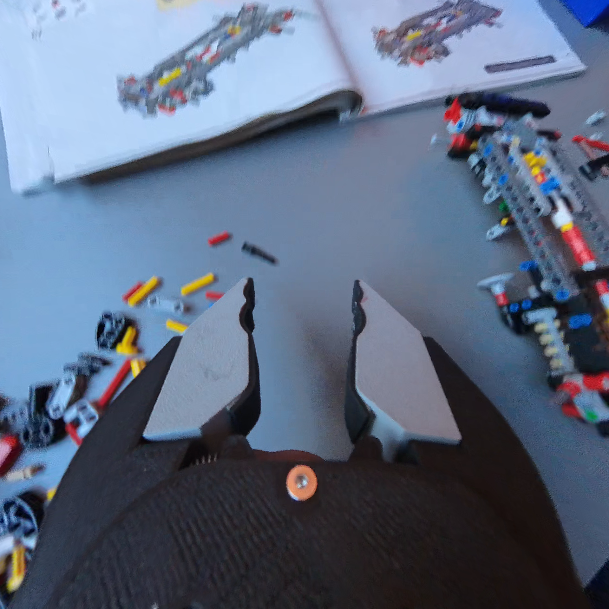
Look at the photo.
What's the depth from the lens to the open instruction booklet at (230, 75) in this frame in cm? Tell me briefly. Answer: Approximately 20.1 cm.
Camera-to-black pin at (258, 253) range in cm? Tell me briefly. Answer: The depth is 18.3 cm.
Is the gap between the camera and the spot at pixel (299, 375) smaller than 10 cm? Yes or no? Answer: No.
